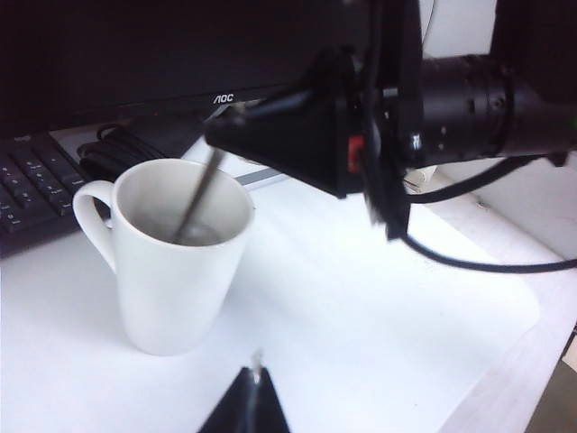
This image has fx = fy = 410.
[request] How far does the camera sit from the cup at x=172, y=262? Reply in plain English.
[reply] The distance between the camera and the cup at x=172, y=262 comes out to 22.5 cm.
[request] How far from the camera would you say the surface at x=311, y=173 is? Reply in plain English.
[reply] In this image, the depth of the surface at x=311, y=173 is roughly 22.4 cm.
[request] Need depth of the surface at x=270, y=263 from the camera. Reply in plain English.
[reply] The z-distance from the camera to the surface at x=270, y=263 is 39.7 cm.
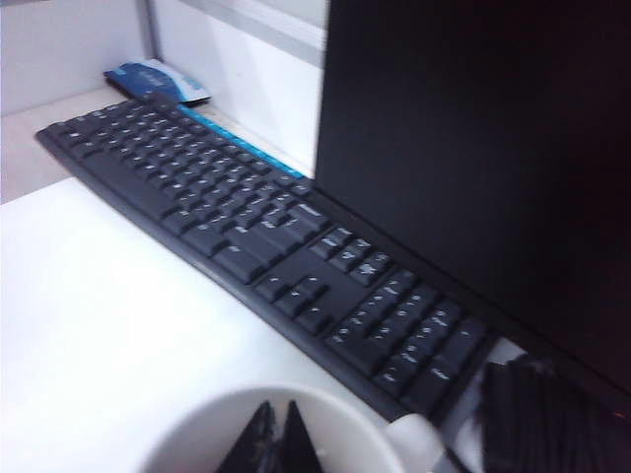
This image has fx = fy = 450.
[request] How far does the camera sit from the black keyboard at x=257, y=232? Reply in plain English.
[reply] The distance between the camera and the black keyboard at x=257, y=232 comes out to 35.0 cm.
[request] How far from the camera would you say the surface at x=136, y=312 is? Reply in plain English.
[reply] In this image, the depth of the surface at x=136, y=312 is roughly 31.4 cm.
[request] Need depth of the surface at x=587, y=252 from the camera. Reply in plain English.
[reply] The z-distance from the camera to the surface at x=587, y=252 is 17.7 cm.
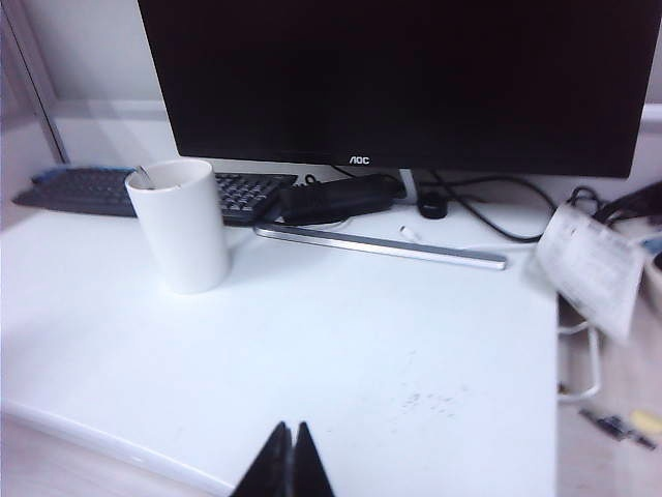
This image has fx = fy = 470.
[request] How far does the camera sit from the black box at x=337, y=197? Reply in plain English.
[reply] The distance between the camera and the black box at x=337, y=197 comes out to 61.2 cm.
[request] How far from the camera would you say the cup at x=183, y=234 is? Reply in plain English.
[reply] In this image, the depth of the cup at x=183, y=234 is roughly 46.2 cm.
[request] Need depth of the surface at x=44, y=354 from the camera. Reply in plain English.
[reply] The z-distance from the camera to the surface at x=44, y=354 is 43.7 cm.
